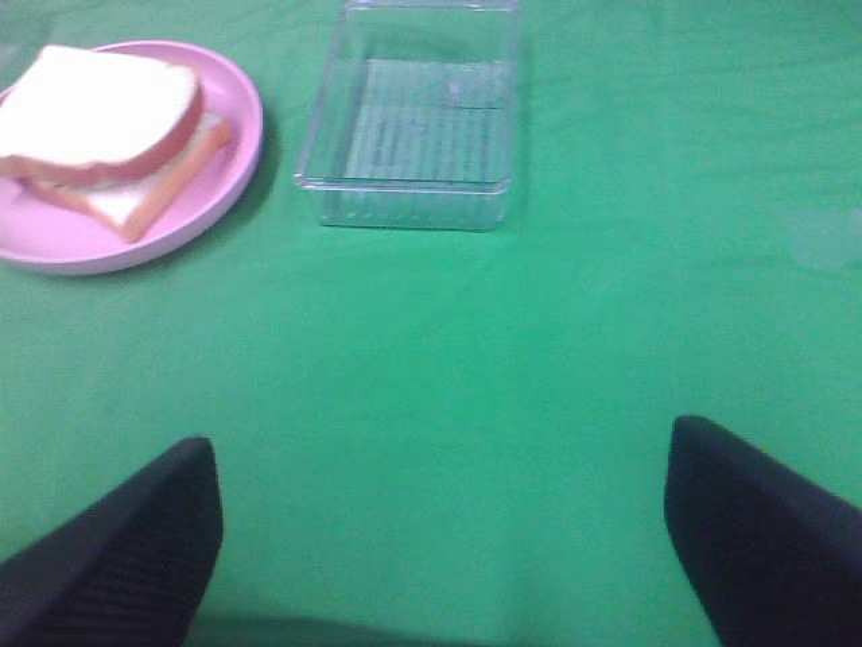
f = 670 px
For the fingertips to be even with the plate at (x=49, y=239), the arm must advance 337 mm.
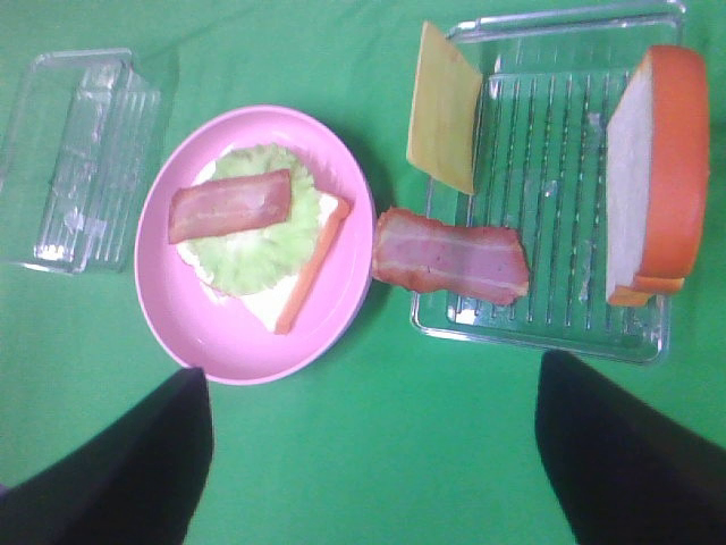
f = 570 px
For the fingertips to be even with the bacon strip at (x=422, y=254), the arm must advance 211 mm.
